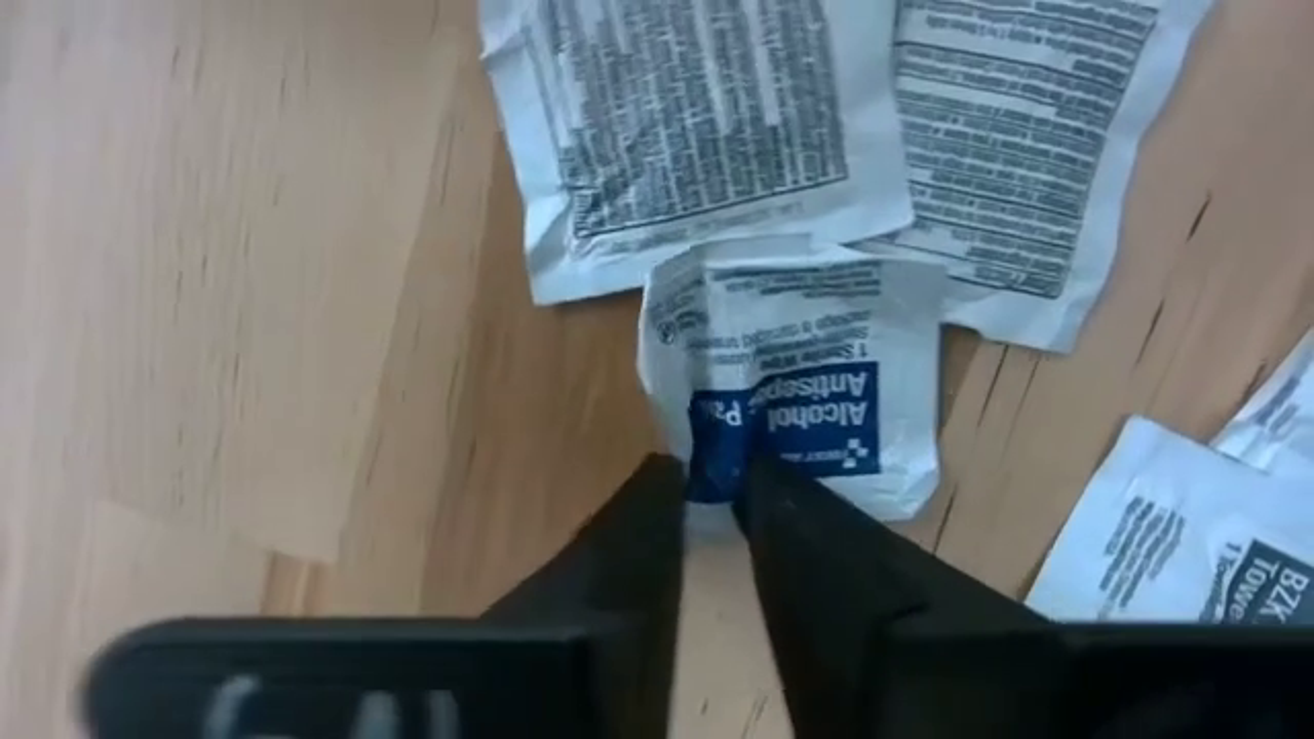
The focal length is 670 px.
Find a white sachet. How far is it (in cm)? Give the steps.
Position in the image: (787, 321)
Endpoints: (640, 372), (937, 381)
Span in pixels = √((937 - 640)² + (381 - 372)²) = 297 px
Actual span ≈ 3.8 cm
Distance from the camera = focal length · actual span / span in pixels = 670 · 3.8 / 297 = 8.6 cm
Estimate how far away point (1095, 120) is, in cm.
7.3
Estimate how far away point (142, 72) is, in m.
0.072
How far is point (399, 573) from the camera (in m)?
0.087
